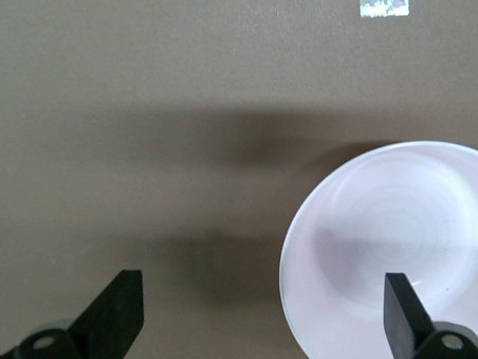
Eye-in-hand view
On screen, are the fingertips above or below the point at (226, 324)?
The fingertips appear above the point at (226, 324) in the photo.
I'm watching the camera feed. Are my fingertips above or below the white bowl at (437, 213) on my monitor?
In the image, the fingertips are below the white bowl at (437, 213).
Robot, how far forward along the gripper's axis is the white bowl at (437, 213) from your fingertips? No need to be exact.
Approx. 5 cm.
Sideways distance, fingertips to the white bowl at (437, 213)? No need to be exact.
9 cm to the right, approximately.
